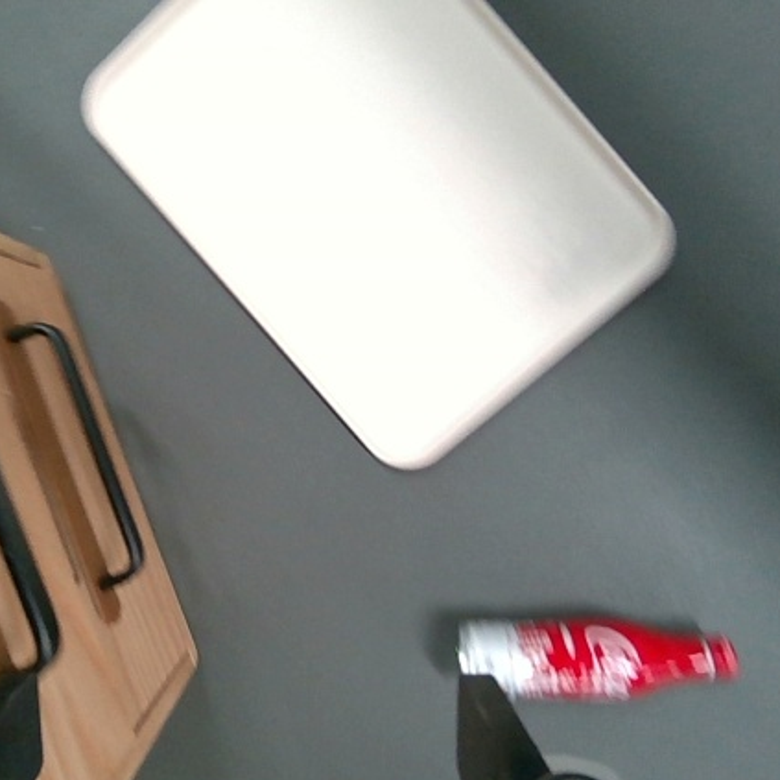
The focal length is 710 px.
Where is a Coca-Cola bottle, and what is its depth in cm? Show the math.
Location: (585, 659)
Edges: (460, 659), (736, 659)
Span in the image = 736 - 460 = 276 px
Actual span ≈ 19.5 cm
Depth = focal length · actual span / span in the image = 710 · 19.5 / 276 = 50.2 cm
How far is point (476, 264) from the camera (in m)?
0.526
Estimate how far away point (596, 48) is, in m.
0.507
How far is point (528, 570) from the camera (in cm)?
54.3
